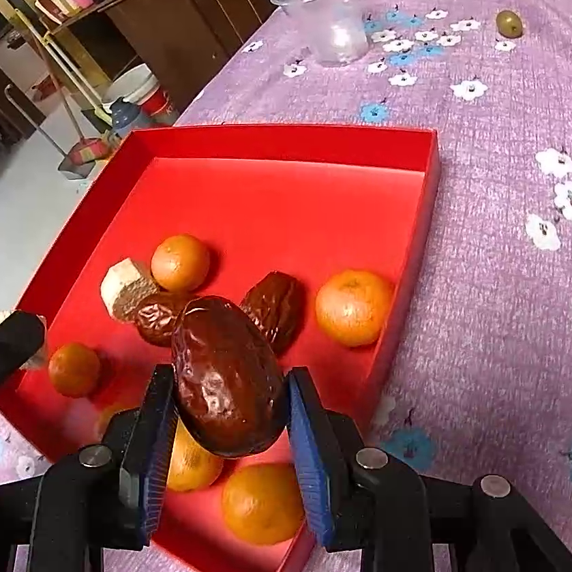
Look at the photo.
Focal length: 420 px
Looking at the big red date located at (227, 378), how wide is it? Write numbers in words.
Three centimetres
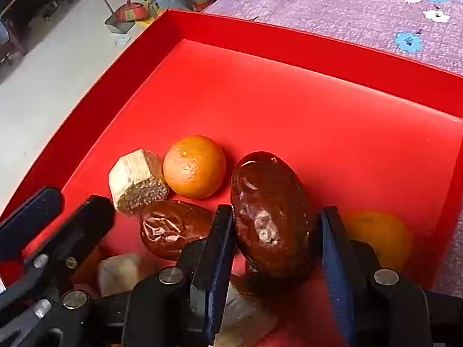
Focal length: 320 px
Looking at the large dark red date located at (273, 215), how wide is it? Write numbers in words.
Three centimetres
